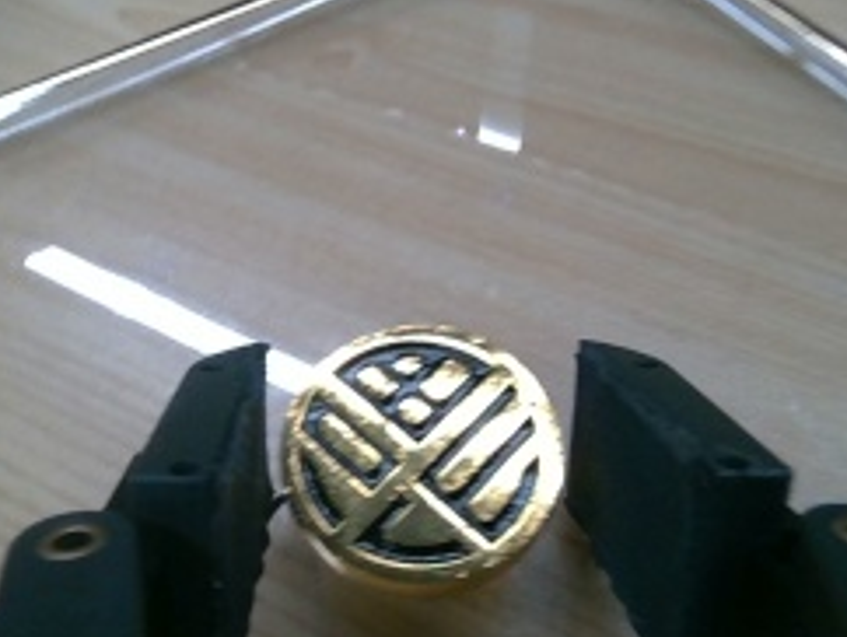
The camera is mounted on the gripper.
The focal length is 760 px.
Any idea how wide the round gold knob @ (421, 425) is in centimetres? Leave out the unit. 2.9
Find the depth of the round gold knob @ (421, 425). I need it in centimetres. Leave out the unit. 8.1
